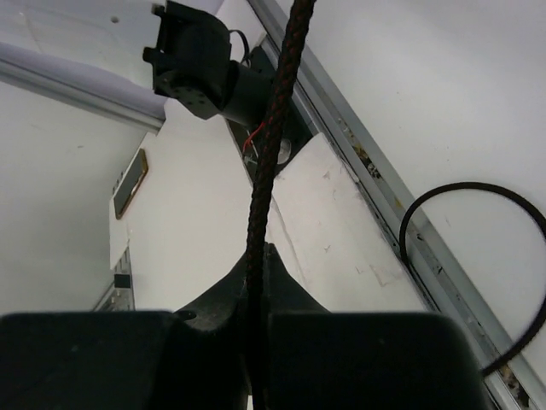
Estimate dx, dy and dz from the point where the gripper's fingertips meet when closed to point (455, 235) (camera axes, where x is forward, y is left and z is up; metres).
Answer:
(0.072, -0.124, 0.001)

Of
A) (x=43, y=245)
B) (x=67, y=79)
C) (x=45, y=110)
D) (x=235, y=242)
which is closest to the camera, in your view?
(x=235, y=242)

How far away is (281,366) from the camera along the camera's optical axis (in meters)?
0.031

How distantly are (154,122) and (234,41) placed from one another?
253 mm

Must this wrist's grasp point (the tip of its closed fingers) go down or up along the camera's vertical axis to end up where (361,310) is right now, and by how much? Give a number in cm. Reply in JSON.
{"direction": "down", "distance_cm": 6.1}

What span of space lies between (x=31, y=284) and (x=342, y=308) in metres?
1.104

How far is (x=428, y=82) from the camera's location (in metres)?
0.258

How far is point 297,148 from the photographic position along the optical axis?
1.180 ft

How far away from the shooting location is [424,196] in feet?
0.793

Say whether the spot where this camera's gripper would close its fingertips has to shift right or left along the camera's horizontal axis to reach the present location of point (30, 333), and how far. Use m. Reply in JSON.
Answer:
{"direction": "left", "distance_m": 0.019}

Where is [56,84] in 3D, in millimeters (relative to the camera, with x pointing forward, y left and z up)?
(542, 354, 199)

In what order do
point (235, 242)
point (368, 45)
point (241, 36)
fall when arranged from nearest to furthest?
1. point (368, 45)
2. point (235, 242)
3. point (241, 36)

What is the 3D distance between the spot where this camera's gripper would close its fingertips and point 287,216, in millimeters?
203

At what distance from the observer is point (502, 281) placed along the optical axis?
19.5cm

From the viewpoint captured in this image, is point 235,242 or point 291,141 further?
point 235,242

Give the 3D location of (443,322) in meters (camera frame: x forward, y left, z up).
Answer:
(0.034, -0.017, -0.012)

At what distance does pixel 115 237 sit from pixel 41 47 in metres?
0.539

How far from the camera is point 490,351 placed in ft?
0.635

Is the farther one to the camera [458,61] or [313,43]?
[313,43]

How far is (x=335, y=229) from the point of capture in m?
0.298

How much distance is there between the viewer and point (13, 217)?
832 mm

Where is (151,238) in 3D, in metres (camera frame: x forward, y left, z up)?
(0.631, 0.231, -0.058)

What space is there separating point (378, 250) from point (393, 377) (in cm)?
24.3

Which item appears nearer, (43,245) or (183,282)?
(183,282)

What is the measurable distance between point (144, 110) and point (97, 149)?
0.197 metres

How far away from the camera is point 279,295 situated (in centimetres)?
8.8

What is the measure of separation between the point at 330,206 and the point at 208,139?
29.0 cm
